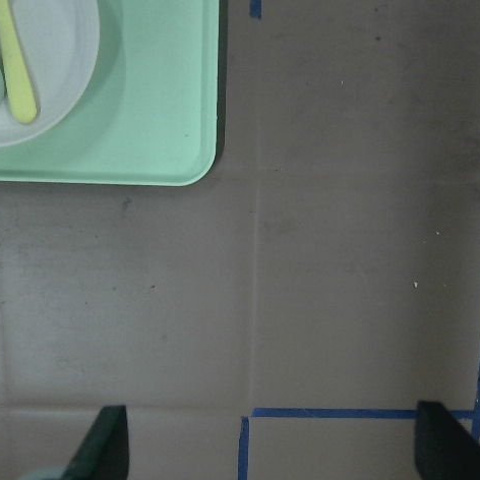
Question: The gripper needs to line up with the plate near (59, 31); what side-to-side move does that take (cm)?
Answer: Left by 16.5 centimeters

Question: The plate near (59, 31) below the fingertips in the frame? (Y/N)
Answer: N

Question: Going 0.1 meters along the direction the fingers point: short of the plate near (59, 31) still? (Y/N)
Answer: Y

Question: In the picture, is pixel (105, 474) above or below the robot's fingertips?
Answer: Below

